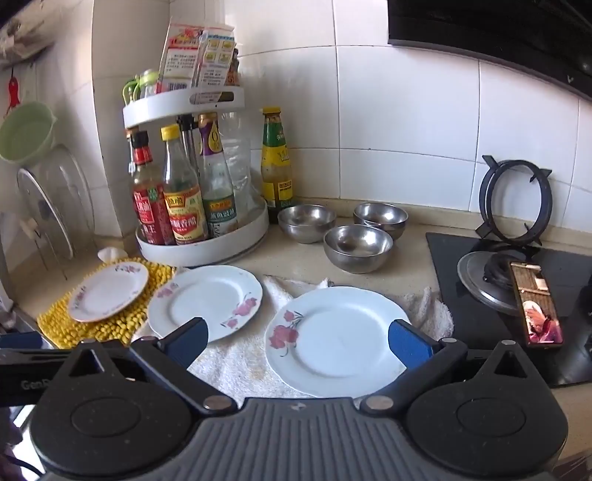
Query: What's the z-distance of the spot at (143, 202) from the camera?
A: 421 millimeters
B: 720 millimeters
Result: A: 421 millimeters
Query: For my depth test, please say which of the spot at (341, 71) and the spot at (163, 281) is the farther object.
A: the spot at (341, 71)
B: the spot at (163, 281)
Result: A: the spot at (341, 71)
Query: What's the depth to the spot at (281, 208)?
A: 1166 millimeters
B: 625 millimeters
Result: B: 625 millimeters
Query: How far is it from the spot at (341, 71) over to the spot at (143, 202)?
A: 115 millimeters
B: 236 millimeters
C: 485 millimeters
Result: C: 485 millimeters
